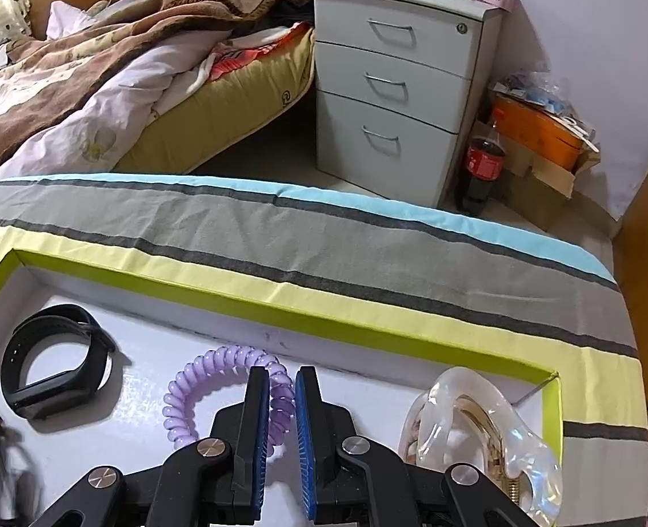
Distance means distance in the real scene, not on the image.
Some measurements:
I want to know how far the spot at pixel (x=24, y=320) is from the spot at pixel (x=379, y=142). Tell me briefly. Answer: ~34.2 in
I want to know how far the spot at pixel (x=275, y=400) is from the spot at pixel (x=166, y=392). Tell me briefly. Answer: ~1.9 in
I want to know how far the spot at pixel (x=334, y=435) is from the spot at pixel (x=76, y=253). Tell me briefly. Answer: ~7.5 in
Is the spot at pixel (x=11, y=301) less than 10 in out from the lens? Write 1 for yes and 0 for no. Answer: 1
